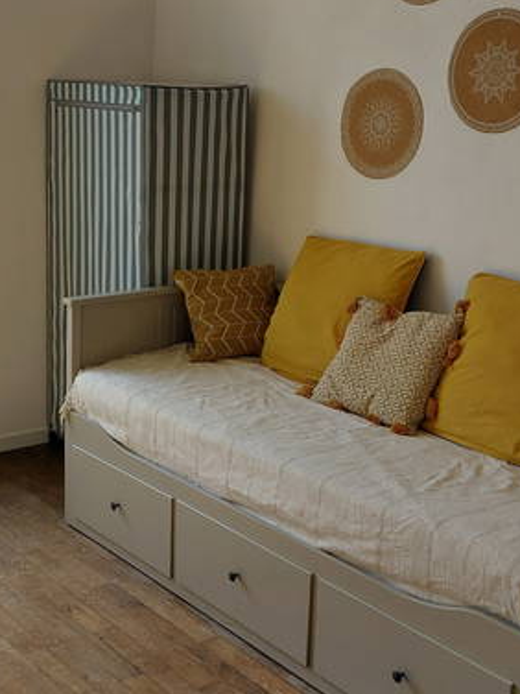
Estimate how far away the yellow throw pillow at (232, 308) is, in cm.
389.0
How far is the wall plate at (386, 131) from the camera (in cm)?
353.8
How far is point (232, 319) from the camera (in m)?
3.830
